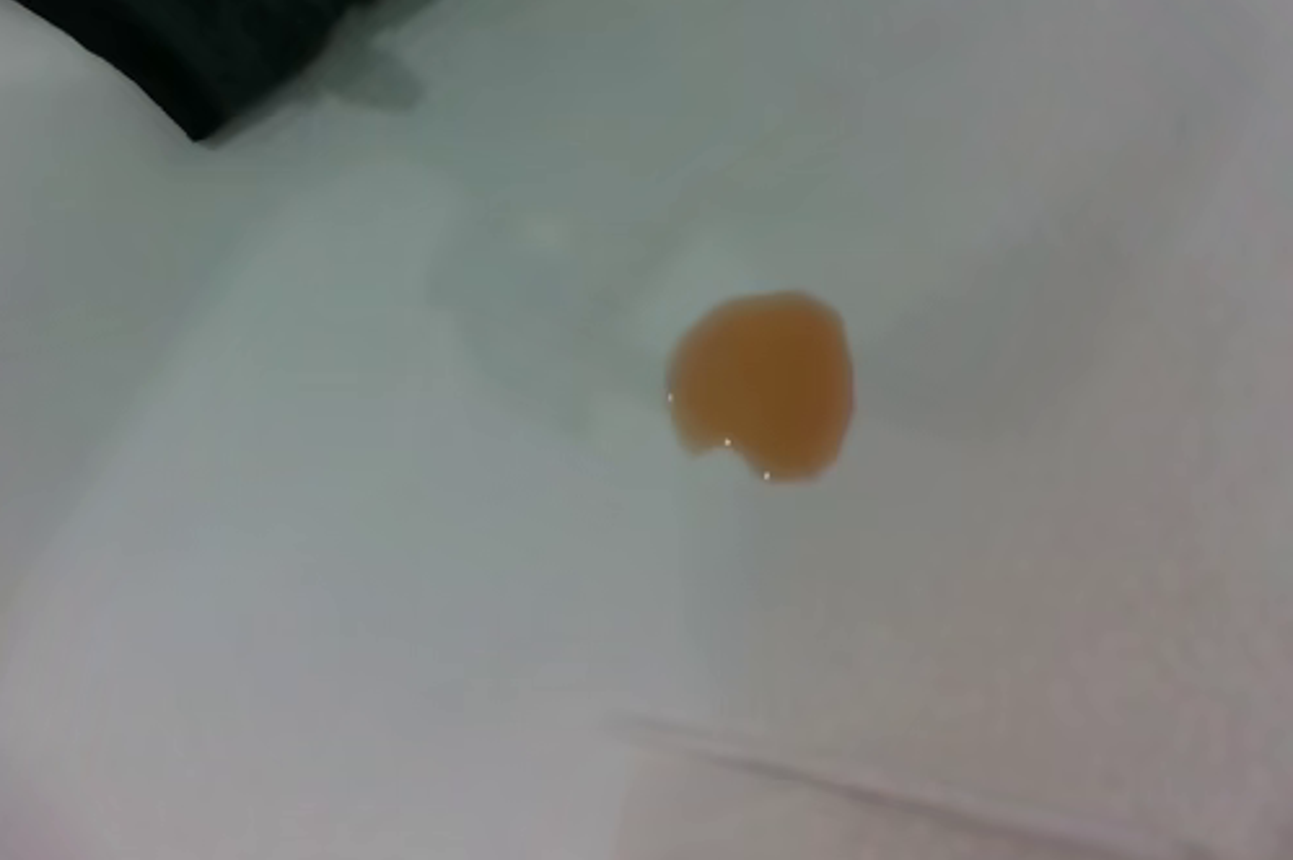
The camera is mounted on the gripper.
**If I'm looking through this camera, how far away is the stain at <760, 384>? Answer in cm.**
about 26.7 centimeters

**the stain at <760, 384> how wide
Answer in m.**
about 0.031 meters

